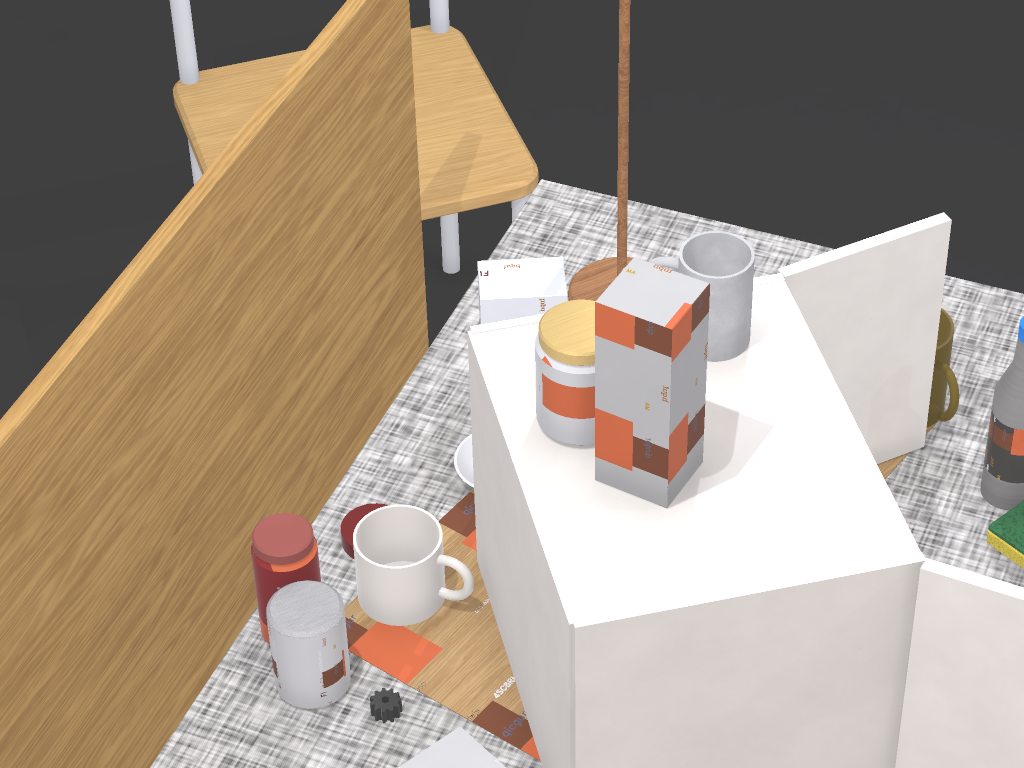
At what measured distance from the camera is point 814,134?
430.2 centimetres

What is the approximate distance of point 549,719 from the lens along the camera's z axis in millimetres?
2295

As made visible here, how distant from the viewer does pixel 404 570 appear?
2472mm

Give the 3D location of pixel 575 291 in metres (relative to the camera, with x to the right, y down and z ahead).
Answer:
(0.072, -0.106, 2.883)

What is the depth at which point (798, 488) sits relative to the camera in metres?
2.21

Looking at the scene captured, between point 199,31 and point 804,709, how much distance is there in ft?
8.66

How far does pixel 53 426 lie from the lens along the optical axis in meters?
2.41

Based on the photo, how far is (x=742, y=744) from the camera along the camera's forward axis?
2.25m

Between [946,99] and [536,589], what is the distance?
2350mm

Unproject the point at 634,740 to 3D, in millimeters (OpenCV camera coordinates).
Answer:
(107, 312, 2212)

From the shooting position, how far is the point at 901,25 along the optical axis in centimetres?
453.9

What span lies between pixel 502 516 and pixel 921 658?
0.41 m

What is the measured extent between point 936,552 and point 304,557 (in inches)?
25.75

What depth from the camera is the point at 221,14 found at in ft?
15.13

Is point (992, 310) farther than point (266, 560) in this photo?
Yes
